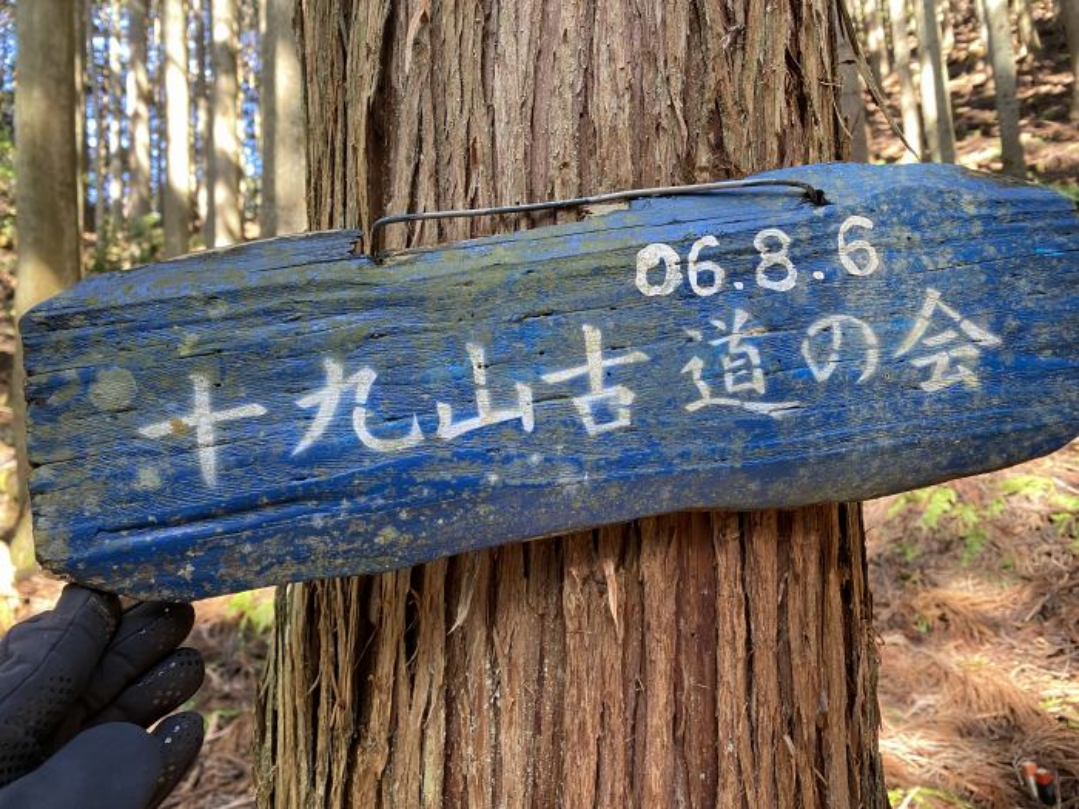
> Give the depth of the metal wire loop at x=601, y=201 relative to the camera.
About 0.444 meters.
